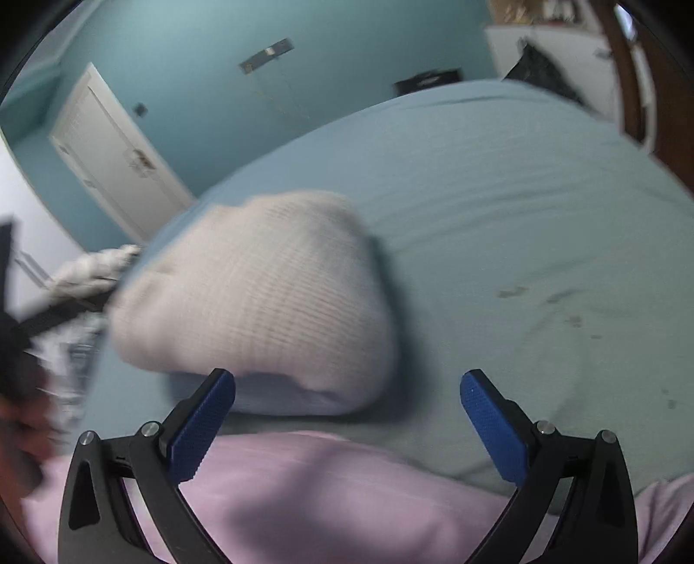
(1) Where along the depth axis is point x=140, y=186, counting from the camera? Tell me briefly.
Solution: 1.64 m from the camera.
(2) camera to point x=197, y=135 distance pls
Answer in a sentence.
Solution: Its depth is about 1.45 m.
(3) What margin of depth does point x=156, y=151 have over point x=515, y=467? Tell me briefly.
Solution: Around 1.40 m deeper.
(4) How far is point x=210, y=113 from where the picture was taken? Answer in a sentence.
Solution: The camera is 1.35 m from point x=210, y=113.
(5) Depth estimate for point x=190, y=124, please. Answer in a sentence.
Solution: Point x=190, y=124 sits about 1.38 m away.
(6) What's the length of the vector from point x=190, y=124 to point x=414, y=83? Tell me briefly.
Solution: Straight line: 1.58 m.
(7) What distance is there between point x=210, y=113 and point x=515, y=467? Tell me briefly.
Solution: Around 2.13 m.
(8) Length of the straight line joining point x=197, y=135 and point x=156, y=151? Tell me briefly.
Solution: roughly 0.41 m
